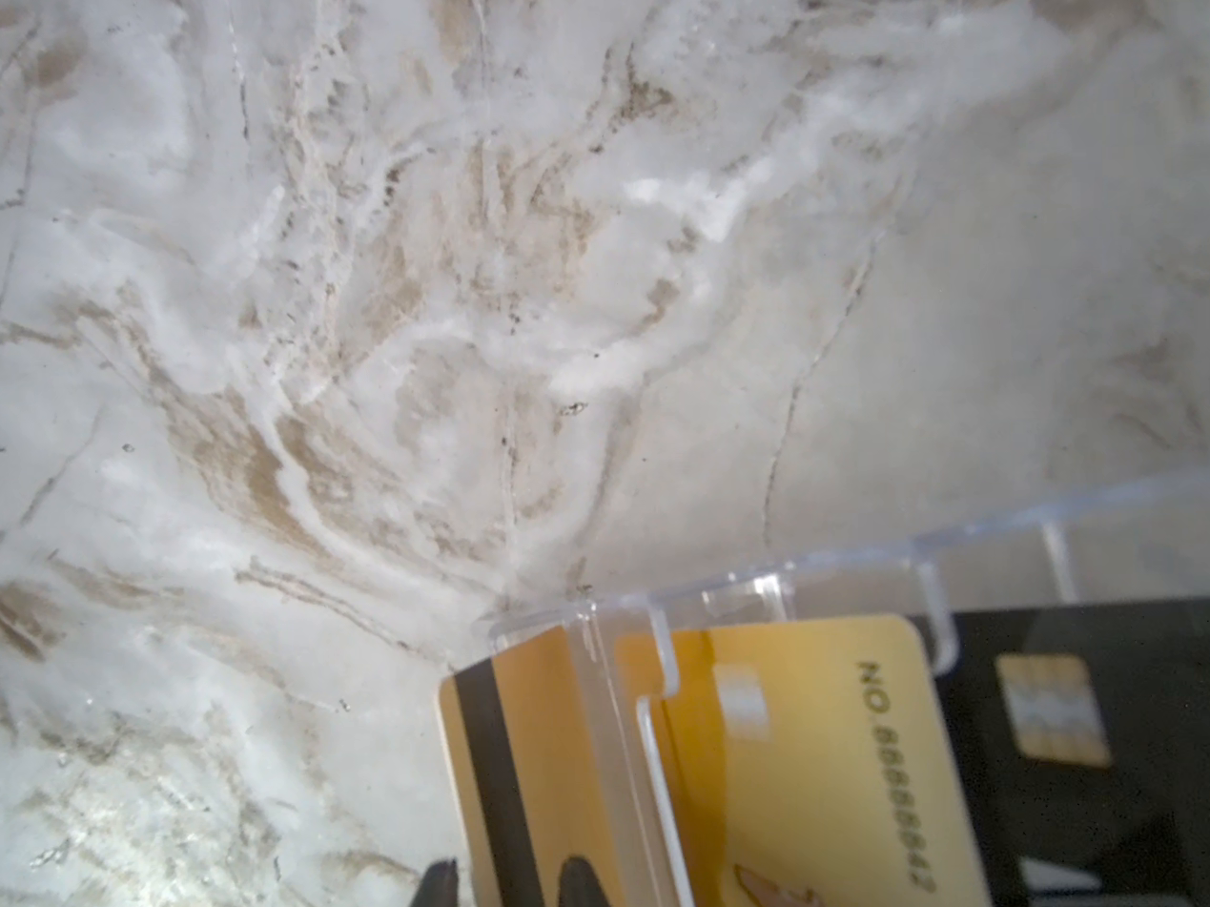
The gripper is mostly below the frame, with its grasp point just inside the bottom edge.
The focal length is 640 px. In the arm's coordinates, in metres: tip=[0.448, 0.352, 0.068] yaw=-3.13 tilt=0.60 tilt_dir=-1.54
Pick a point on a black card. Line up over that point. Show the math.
Black card: at (1192, 804)
Going straight down, the gripper lands at: (514, 898)
Gap right in the picture ≈ 0.064 m
Gap up in the picture ≈ 0.022 m
Picture right, in the arm's axes = (cos(yaw), sin(yaw)) = (cos(-3.13), sin(-3.13)) = (-1.000, -0.012)
Picture up, in the arm's axes = (-sin(yaw), cos(yaw)) = (0.012, -1.000)
Move = gap right × picture right + gap up × picture up = 0.064 × (-1.000, -0.012) + 0.022 × (0.012, -1.000) = (-0.064, -0.023) m
Target = tip + move = (0.448, 0.352) + (-0.064, -0.023) = (0.384, 0.329) m
Length of the move = √((-0.064)² + (-0.023)²) = 0.068 m
Lined up to begin with (within 0.02 m)? 0.068 ≥ 0.02, so no
